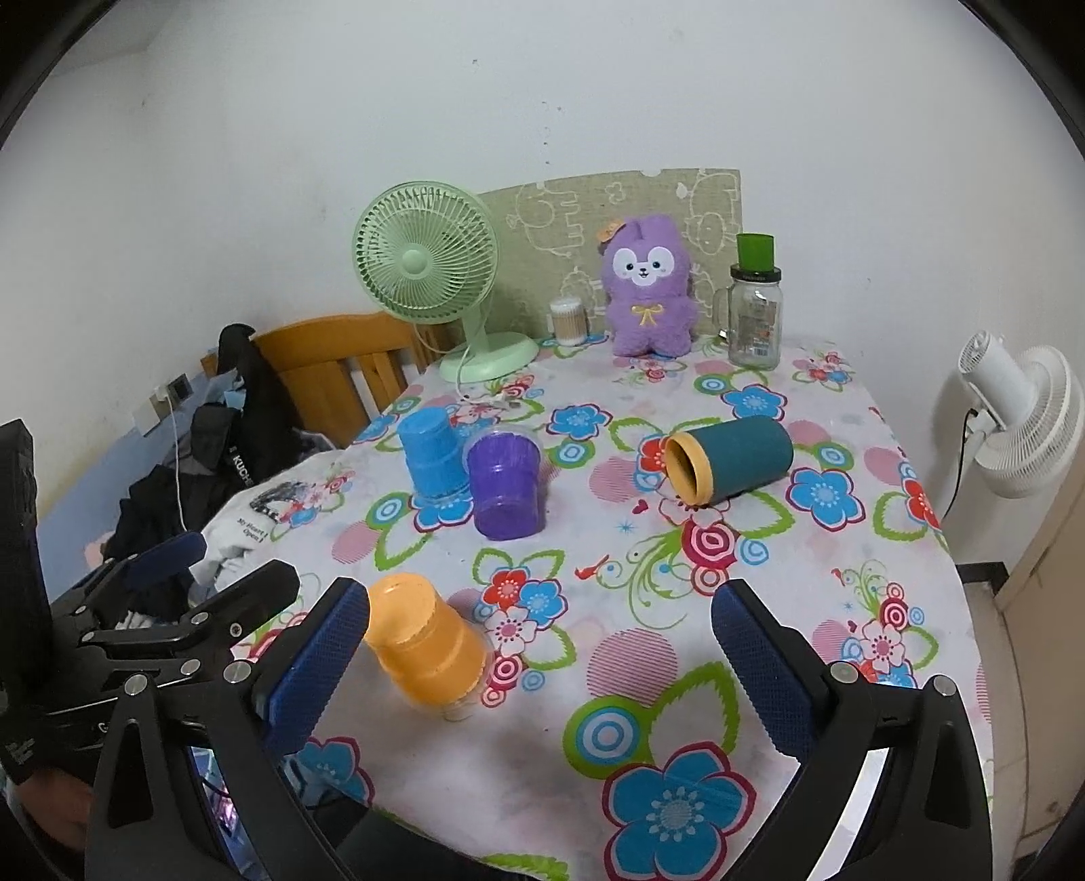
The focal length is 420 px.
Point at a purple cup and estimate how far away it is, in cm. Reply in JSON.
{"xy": [502, 460], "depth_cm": 34.6}
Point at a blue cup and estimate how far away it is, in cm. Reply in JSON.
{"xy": [431, 444], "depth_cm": 38.6}
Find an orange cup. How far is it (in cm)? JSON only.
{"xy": [431, 652], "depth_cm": 21.1}
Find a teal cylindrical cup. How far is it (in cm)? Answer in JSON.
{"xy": [713, 463], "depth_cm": 31.1}
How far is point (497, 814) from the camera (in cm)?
17.4
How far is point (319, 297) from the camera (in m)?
0.813
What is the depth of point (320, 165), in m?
0.610
